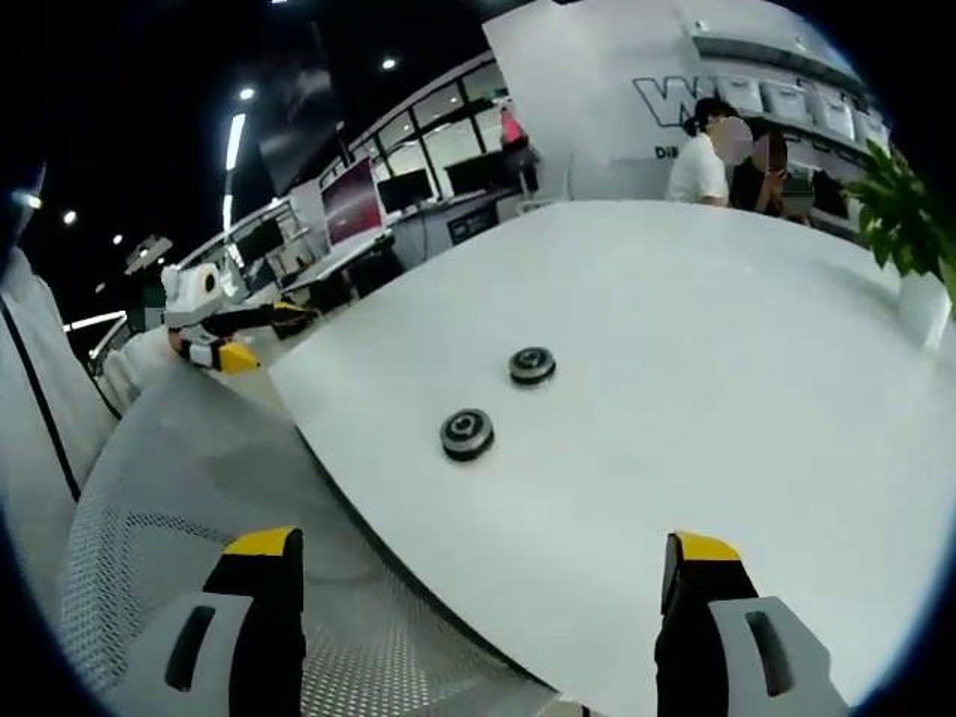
Would the wheel @ (466, 433) make it through a 0.026 m-wide passage?
no
Depth of the wheel @ (466, 433) from the viewer?
around 0.230 m
